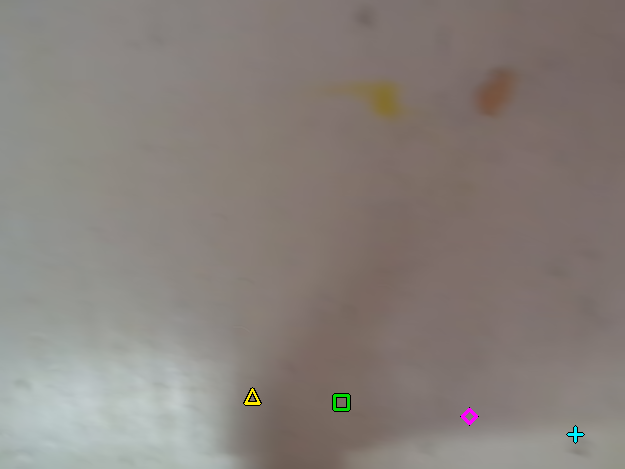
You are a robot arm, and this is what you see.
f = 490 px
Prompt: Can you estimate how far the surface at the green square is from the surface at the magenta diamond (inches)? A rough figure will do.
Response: About 1 inch apart.

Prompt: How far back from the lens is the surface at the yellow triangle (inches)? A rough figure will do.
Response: Approximately 4 inches.

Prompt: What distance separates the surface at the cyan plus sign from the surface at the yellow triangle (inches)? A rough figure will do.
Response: Estimated: 3 inches.

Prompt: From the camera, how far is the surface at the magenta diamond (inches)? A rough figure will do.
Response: 4 inches from the camera.

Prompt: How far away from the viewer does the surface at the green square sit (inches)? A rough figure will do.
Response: Around 4 inches.

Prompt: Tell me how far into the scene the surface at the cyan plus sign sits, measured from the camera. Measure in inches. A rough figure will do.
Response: 4 inches or so.

